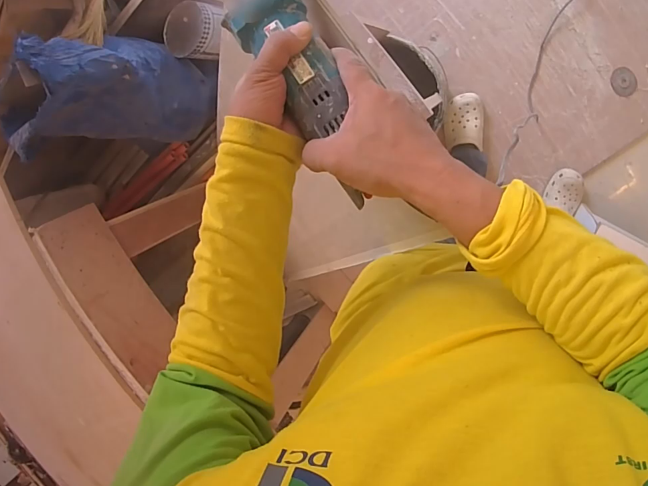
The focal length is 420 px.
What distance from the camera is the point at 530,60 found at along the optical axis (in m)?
0.993

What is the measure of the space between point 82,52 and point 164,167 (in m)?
0.801

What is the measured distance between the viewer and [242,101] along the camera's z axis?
31.6 centimetres

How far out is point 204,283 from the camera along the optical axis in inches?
13.34

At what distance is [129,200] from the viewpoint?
65.22 inches

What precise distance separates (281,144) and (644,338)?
312mm

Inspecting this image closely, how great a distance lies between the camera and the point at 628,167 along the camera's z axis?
3.257ft

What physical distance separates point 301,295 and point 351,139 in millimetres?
1322

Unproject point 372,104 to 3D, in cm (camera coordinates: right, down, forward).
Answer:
(3.5, -10.3, 29.6)

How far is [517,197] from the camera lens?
26.1 cm

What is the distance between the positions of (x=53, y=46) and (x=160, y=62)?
0.356m

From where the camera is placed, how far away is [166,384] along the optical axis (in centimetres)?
33.3

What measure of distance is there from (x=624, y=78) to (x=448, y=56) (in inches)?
21.25

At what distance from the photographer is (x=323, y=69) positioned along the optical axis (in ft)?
1.060

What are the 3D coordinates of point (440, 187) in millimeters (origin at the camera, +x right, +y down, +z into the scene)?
(80, -38, 274)

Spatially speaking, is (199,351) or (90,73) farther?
(90,73)

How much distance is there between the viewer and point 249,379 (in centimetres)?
35.1

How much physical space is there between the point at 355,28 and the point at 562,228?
50.6 centimetres

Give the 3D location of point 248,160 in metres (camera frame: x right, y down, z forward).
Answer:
(-0.061, -0.064, 0.321)
